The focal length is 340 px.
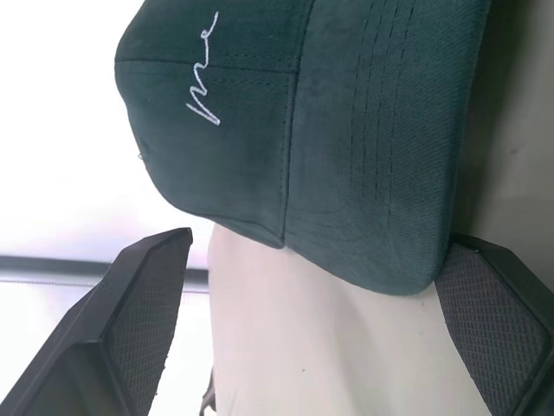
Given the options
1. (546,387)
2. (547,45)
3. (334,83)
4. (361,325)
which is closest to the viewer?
(546,387)

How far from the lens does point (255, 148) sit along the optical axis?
154mm

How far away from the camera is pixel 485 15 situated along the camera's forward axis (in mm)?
72

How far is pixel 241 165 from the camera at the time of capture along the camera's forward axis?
0.165 m

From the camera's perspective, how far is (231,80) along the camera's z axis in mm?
144

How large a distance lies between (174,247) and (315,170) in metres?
0.063

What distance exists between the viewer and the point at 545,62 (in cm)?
8.3

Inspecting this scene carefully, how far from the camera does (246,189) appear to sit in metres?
0.177

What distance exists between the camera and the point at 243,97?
5.68 inches

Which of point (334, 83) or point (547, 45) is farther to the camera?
point (334, 83)

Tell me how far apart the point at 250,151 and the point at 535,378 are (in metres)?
0.126

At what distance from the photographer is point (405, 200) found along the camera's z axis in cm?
9.3

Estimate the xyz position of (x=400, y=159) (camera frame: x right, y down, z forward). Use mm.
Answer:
(33, -13, 92)

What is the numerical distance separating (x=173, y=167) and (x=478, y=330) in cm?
16.5

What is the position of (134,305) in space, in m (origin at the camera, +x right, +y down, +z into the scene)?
(-0.028, 0.019, 0.067)

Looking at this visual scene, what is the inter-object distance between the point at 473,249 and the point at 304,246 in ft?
0.308

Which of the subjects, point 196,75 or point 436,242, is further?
point 196,75

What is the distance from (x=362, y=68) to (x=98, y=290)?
9.1cm

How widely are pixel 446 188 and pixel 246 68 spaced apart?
9.5cm

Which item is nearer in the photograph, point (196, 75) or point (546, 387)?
point (546, 387)

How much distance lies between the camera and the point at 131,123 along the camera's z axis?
0.184 metres

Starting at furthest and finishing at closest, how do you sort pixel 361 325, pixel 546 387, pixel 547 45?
1. pixel 361 325
2. pixel 547 45
3. pixel 546 387

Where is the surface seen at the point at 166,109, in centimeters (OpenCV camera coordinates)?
(-5.3, -4.8, 16.5)
